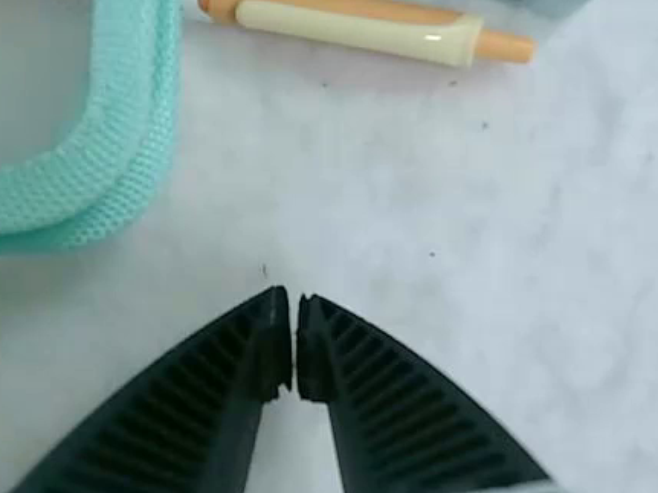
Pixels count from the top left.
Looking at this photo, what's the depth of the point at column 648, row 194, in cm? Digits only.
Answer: 18.3
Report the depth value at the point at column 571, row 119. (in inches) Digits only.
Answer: 7.2
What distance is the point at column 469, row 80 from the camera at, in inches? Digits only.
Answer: 7.2
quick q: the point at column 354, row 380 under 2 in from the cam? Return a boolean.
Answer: False
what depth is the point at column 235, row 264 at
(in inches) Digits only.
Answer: 7.0
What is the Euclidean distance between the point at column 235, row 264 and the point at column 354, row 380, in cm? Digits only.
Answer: 7.2
